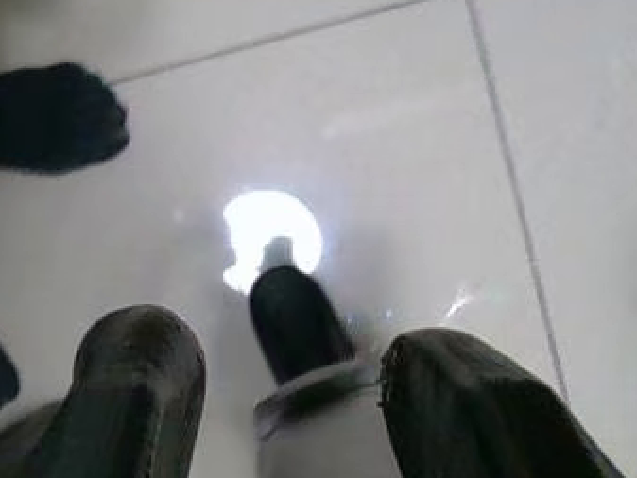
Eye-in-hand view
> Range to the tiled floor seen at column 564, row 102? (in mm) Answer in a sentence.
From the lens, the tiled floor seen at column 564, row 102 is about 668mm away.
> Can you tell how far pixel column 530, row 454 is from the camera? (in mm) Answer in a sentence.
Relative to the camera, pixel column 530, row 454 sits at a depth of 70mm.
> Is pixel column 184, row 184 out past 300mm from the camera?
Yes.
> Give me the direct distance from the tiled floor seen at column 564, row 102 to pixel column 184, row 184. (in mm) Answer in a sentence.
The Euclidean distance from the tiled floor seen at column 564, row 102 to pixel column 184, row 184 measures 321mm.
> From the camera, how far is pixel column 233, row 12? (in mm) Answer in a sentence.
The z-distance from the camera to pixel column 233, row 12 is 649mm.
